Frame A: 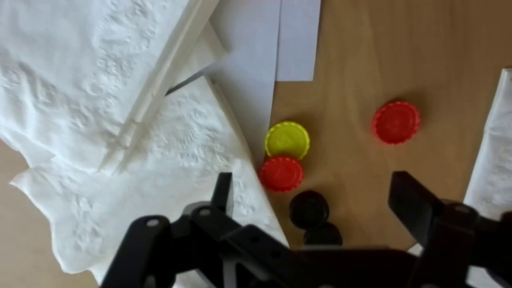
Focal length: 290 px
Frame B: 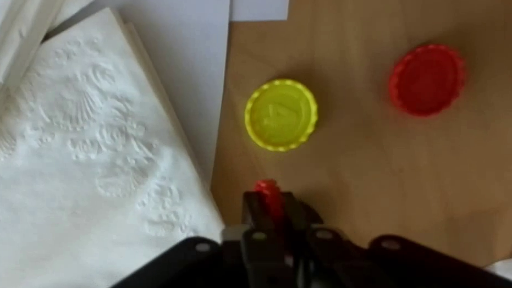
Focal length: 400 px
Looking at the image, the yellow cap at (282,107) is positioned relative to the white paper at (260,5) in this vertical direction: down.
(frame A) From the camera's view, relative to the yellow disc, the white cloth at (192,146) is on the left.
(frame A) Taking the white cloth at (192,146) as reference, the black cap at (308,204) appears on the right side in the photo.
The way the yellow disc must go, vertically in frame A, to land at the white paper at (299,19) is up.
